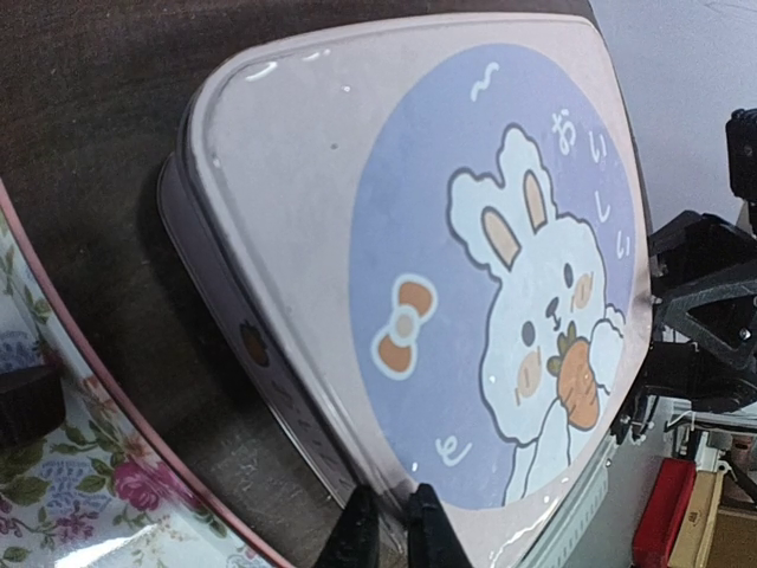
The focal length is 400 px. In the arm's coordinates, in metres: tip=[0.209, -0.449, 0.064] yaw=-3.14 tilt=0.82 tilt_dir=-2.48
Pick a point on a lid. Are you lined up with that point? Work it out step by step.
Lid: pixel (421, 195)
Where the gripper would land if lowered straight down: (393, 502)
Gap right in the image ≈ 0.002 m
Gap up in the image ≈ 0.076 m
Image right, in the arm's axes = (cos(yaw), sin(yaw)) = (cos(-3.14), sin(-3.14)) = (-1.000, -0.002)
Image up, in the arm's axes = (-sin(yaw), cos(yaw)) = (0.002, -1.000)
Move = gap right · image right + gap up · image up = 0.002 · (-1.000, -0.002) + 0.076 · (0.002, -1.000) = (-0.002, -0.076) m
Target = tip + move = (0.209, -0.449) + (-0.002, -0.076) = (0.207, -0.525) m
Length of the move = √((-0.002)² + (-0.076)²) = 0.076 m
Lined up (within 0.02 m)? 0.076 ≥ 0.02, so no
